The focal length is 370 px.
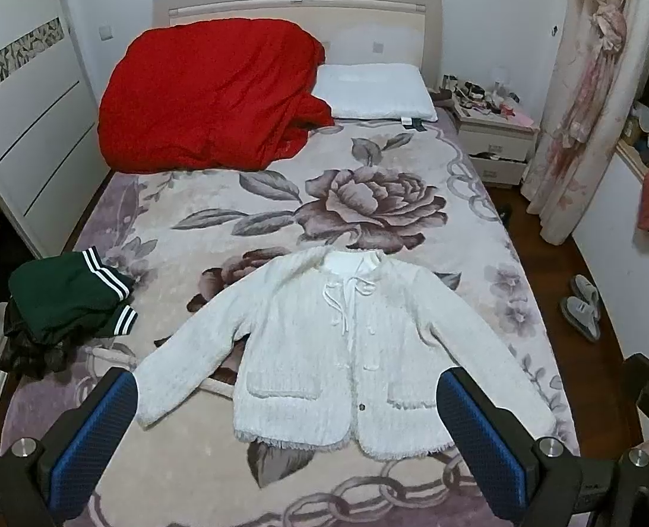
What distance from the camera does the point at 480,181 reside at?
122.8 centimetres

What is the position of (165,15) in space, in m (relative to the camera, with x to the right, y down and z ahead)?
(-0.738, -1.221, 1.339)

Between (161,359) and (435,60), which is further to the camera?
(435,60)

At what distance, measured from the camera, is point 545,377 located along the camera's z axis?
761 mm

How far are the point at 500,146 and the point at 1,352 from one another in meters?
2.585

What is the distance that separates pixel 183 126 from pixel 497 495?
4.391ft

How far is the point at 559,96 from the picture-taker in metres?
1.371

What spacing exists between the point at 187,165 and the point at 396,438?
1.089m

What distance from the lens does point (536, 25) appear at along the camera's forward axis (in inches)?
54.63

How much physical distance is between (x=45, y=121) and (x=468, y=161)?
75.01 inches

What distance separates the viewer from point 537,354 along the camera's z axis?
2.638 ft

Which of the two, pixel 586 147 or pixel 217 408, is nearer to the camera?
pixel 217 408

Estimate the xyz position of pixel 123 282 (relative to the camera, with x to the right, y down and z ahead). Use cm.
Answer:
(-51.8, 5.1, 83.6)

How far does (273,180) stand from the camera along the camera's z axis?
119.0 centimetres

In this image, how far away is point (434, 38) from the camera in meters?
1.492

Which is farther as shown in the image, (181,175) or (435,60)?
(435,60)

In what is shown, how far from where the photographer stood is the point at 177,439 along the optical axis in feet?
2.077

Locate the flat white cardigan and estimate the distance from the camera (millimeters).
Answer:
(342, 353), 781 millimeters
